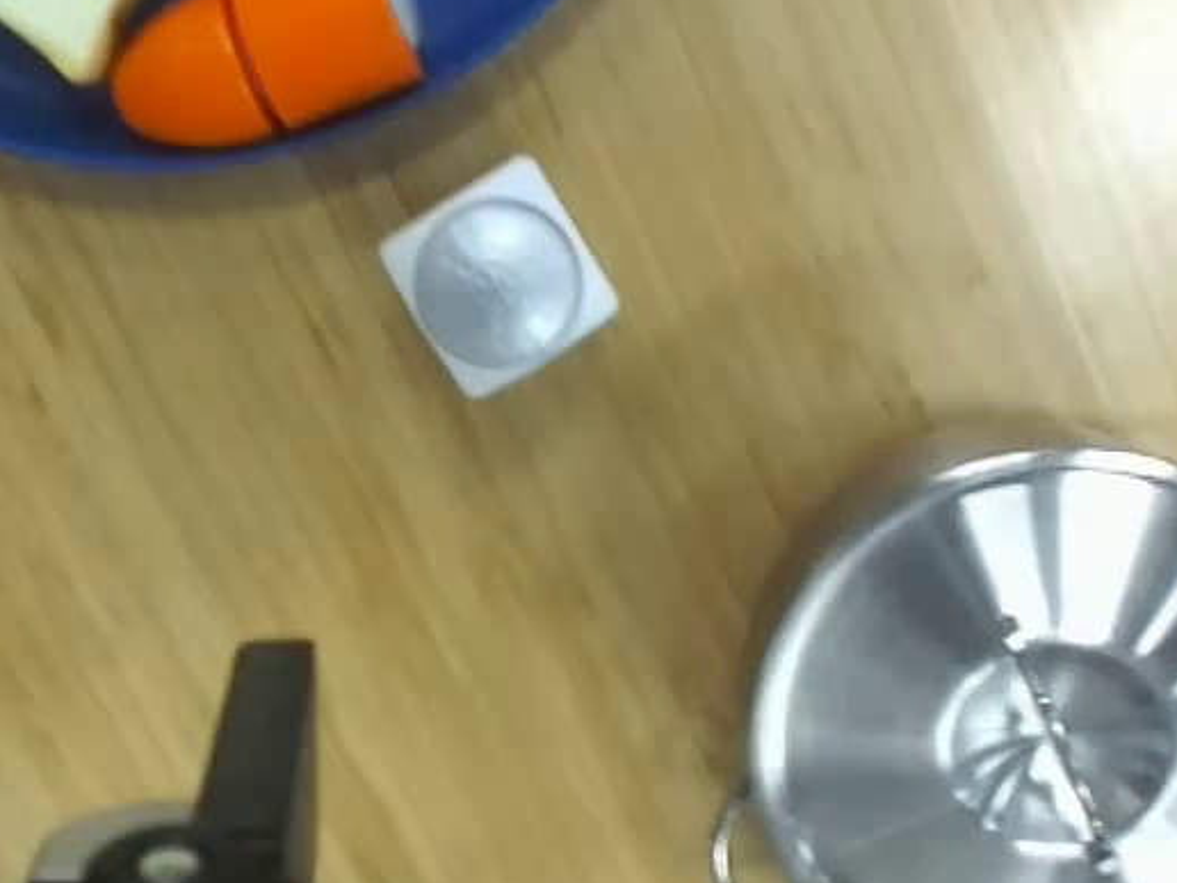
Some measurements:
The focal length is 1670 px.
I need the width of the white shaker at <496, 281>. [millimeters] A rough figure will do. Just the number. 35
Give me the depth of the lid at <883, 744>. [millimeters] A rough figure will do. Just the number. 338
